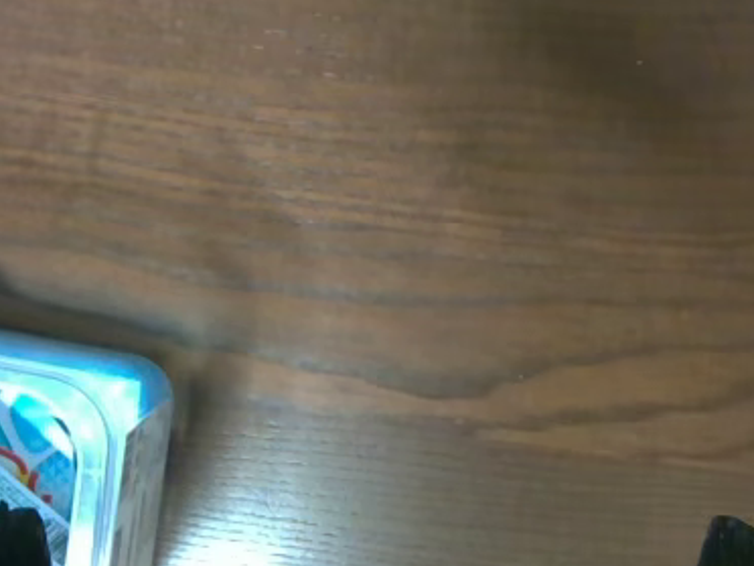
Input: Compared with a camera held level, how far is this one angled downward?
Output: roughly 89 deg
